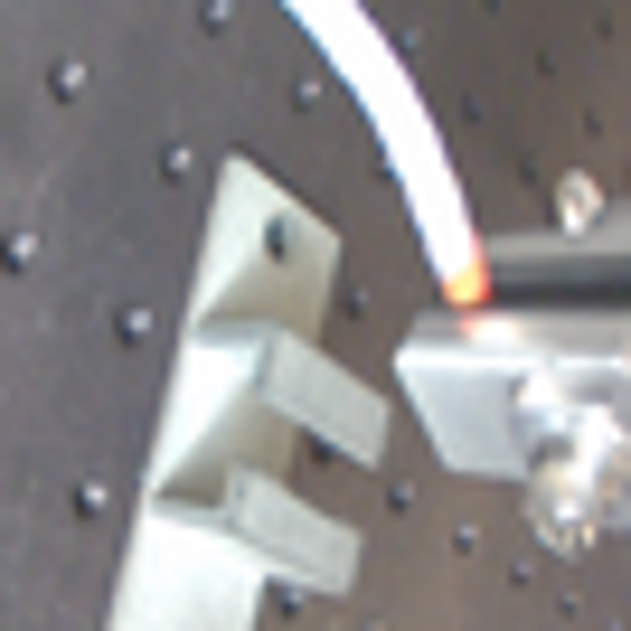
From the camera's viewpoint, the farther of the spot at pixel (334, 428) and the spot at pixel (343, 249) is the spot at pixel (343, 249).
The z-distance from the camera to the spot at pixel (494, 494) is 24 cm.
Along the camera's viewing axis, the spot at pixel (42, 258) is 16 cm out.
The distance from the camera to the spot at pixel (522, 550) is 25 cm.
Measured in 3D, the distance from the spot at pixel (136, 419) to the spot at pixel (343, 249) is 6 cm.
